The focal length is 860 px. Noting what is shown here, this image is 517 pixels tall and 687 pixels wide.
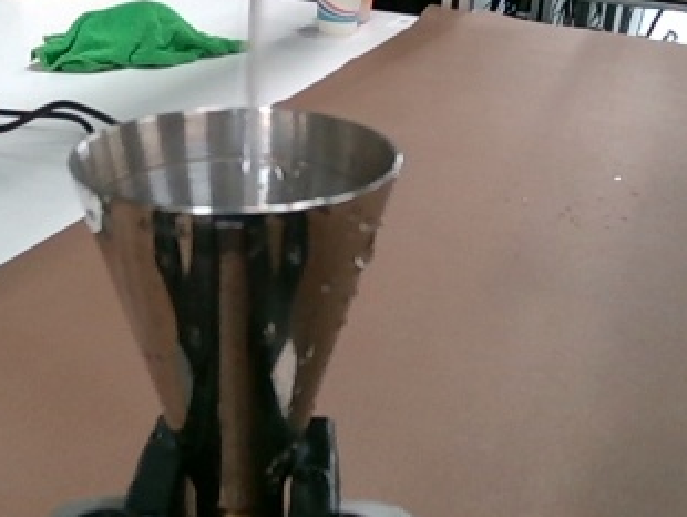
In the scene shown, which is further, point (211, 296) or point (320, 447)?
point (320, 447)

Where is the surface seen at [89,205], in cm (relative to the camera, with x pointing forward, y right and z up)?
(11.1, -3.3, 0.7)

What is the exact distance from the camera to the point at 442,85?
907 millimetres

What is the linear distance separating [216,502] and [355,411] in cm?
28.9

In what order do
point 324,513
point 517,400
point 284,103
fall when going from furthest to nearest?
point 284,103, point 517,400, point 324,513

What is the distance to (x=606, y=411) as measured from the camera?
433mm

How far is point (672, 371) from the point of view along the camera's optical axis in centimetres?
46.8

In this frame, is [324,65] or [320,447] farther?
[324,65]

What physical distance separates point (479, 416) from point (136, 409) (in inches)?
6.41

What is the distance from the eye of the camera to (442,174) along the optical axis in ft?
2.245

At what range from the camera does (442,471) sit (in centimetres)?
38.7

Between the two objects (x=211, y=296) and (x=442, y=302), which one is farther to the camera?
(x=442, y=302)

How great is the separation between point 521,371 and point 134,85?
22.55 inches

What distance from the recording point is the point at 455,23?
1.177m

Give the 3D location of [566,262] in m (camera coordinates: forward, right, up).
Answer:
(0.567, 0.143, -0.002)

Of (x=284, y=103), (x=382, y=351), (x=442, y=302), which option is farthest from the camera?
(x=284, y=103)

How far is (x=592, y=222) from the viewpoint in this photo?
0.626m

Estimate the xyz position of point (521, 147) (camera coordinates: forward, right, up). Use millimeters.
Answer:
(753, 155, 98)

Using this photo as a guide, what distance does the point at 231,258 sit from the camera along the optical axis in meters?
0.104

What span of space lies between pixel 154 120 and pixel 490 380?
0.340m

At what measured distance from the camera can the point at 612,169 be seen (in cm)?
71.8

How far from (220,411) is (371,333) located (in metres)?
0.360

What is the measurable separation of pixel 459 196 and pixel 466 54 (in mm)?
433
